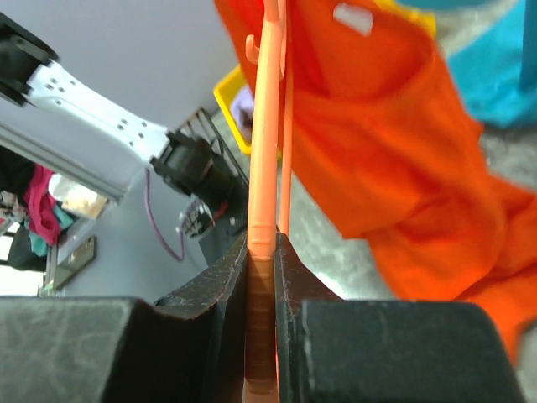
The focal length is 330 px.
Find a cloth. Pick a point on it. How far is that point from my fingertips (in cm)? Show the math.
Where the fingertips would meet: pixel (263, 240), depth ≈ 14.9 cm
Cloth: pixel (44, 222), depth ≈ 85.1 cm
Forward = object depth − fingertip depth = 85.1 − 14.9 = 70.2 cm
Right of the fingertips ≈ -59.8 cm
Down from the fingertips ≈ 4.2 cm
Total distance = √(forward² + right² + down²) = √(70.2² + (-59.8)² + 4.2²) = 92.3 cm
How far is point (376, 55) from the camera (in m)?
0.204
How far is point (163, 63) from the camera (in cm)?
70.6
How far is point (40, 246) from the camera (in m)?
0.924
